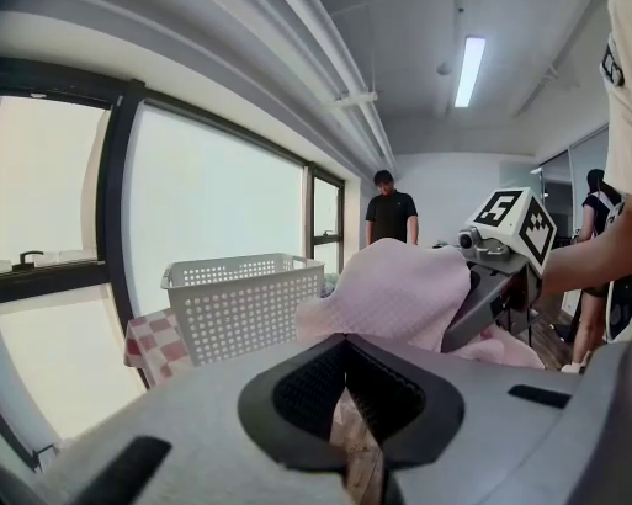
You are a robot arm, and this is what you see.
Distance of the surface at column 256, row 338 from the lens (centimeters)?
37.3 centimeters

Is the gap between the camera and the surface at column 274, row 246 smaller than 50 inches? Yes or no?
no

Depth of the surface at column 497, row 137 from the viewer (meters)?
2.031 meters

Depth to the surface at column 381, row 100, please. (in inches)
93.7 inches

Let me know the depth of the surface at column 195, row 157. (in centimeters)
104.8 centimeters

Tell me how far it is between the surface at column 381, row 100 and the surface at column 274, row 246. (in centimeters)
288.9 centimeters

